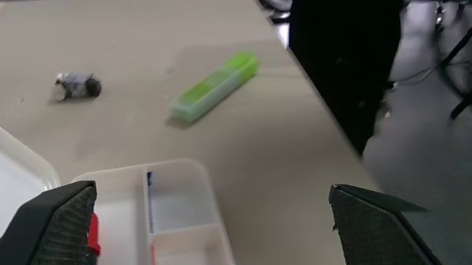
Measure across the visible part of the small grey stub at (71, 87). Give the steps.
Actual span ≈ 4.3 cm
Edges: (54, 87), (100, 87)
Apparent span = 100 − 54 = 46 px
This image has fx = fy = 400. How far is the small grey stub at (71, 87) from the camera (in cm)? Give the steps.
Depth = focal length × actual span ÷ apparent span = 400 × 4.3 ÷ 46 = 37.4 cm
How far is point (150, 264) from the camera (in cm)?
19.8
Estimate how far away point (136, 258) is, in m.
0.207
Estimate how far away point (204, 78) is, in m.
0.385
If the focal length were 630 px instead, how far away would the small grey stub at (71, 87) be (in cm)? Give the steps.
Depth = focal length × actual span ÷ apparent span = 630 × 4.3 ÷ 46 = 58.9 cm
